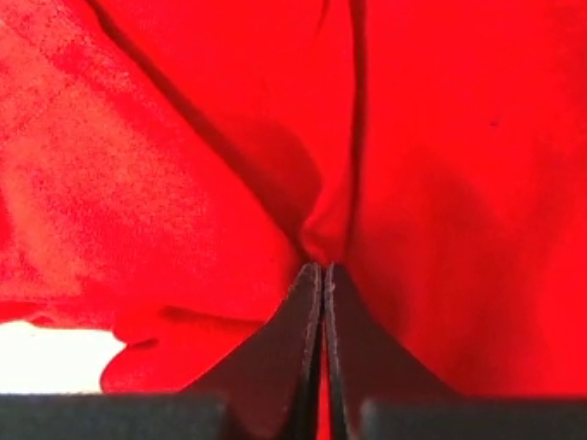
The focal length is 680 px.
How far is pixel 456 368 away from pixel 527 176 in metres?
0.045

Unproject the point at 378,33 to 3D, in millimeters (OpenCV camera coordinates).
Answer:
(17, -38, 135)

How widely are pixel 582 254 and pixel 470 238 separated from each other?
22 millimetres

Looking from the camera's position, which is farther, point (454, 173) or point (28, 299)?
point (28, 299)

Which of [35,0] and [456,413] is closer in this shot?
[456,413]

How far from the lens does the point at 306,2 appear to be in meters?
0.136

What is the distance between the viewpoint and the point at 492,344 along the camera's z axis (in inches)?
5.61

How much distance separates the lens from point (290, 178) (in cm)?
14.7

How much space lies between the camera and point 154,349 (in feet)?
0.549

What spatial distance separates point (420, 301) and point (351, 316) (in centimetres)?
3.9

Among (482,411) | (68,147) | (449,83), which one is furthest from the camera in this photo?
(68,147)

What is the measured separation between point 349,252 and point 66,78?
7.3cm

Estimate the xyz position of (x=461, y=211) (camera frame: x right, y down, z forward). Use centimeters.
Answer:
(3.5, -0.2, 13.8)

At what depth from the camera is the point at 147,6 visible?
0.463 feet

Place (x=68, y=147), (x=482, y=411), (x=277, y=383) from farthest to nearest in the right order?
(x=68, y=147) > (x=277, y=383) > (x=482, y=411)

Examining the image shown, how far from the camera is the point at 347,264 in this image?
0.483ft

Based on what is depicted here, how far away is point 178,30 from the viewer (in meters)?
0.141

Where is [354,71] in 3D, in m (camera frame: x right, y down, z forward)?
(0.013, -0.030, 0.137)

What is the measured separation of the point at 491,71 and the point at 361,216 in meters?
0.040

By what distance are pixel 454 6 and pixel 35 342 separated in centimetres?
16.4

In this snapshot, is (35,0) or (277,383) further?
(35,0)

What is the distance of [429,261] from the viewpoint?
142 mm

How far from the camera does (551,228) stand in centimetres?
13.2
